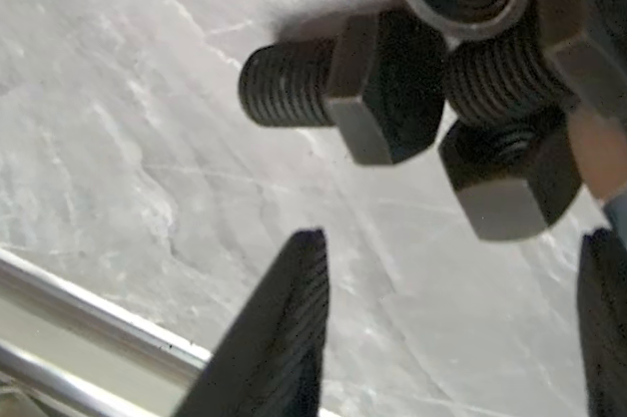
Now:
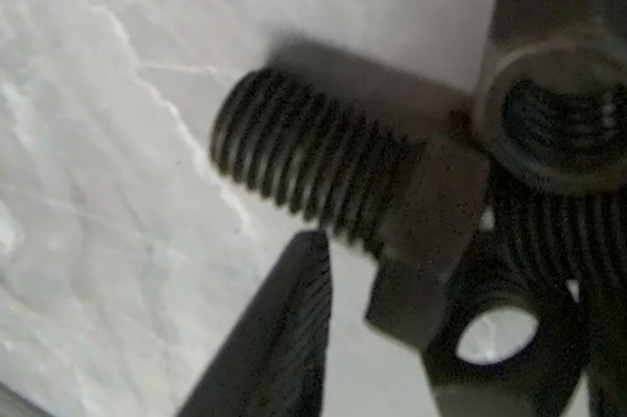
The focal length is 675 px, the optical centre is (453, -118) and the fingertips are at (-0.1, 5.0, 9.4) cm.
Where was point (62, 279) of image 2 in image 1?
[212, 237]
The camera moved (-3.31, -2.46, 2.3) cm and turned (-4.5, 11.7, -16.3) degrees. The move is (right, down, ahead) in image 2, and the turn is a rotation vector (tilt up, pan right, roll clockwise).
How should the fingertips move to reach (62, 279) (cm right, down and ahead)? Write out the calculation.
Match in image 1: (212, 237)
Lens distortion: small
Without the rotation = (212, 237) rotated by (4.5, -11.7, 16.3) degrees = (-39, 101)
Parallax in y = 101 - 279 = -178 px
Pixels from centre = 101 - (-118) = 219 px
Depth = (focal length * move down - pixels from centre * move ahead) / parallax = (675 * (-2.46) - 219 * 2.3) / (-178) = (-1660.5 - 503.7) / (-178) = -2164.2 / (-178) = 12.2 cm
Right of the camera ≈ -7.1 cm
Down from the camera ≈ 6.8 cm
From the fingertips = (right, down, depth) - fingertips = (-7.1, 6.8, 12.2) - (-0.1, 5.0, 9.4) = (-7.0, 1.8, 2.8) cm
Would closing now pinch that exact spot? no
